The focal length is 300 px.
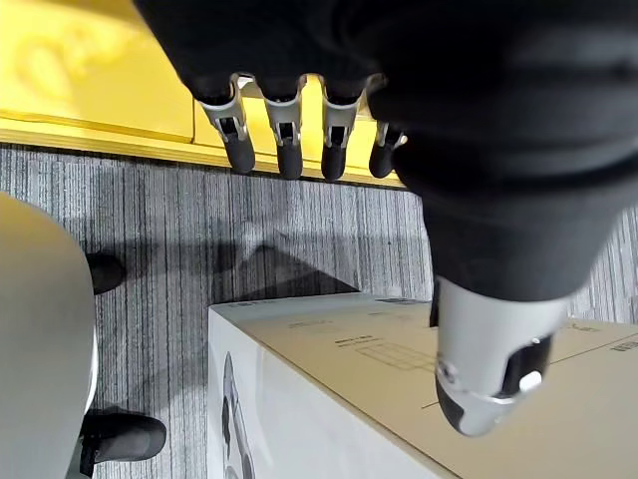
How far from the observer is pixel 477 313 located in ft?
0.22

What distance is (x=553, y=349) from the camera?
252 mm

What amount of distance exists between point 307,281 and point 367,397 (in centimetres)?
46.7

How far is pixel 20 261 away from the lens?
4.19 inches

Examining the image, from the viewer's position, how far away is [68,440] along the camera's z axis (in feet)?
0.38

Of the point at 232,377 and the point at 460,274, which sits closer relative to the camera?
the point at 460,274

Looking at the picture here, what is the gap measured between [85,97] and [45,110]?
3.8 centimetres

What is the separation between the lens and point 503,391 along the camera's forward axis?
0.07 metres

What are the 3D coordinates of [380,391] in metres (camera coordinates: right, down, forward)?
(0.032, 0.087, 0.180)

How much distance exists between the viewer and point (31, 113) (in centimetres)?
29.2

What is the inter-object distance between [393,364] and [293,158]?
0.16m

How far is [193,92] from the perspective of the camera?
95mm

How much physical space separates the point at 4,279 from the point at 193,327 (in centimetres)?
47.6

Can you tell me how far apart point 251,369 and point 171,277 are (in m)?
0.30

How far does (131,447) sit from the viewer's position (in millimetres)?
477

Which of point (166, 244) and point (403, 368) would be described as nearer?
point (403, 368)

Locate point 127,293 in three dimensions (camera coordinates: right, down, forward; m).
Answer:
(-0.329, 0.078, 0.495)

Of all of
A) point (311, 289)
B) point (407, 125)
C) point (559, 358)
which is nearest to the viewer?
point (407, 125)

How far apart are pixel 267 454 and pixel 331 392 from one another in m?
0.12

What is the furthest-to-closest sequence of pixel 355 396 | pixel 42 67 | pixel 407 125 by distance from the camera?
pixel 42 67 > pixel 355 396 > pixel 407 125

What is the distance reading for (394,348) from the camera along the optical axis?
264mm

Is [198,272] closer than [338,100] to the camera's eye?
No

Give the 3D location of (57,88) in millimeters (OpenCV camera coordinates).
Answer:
(-271, -158, 299)
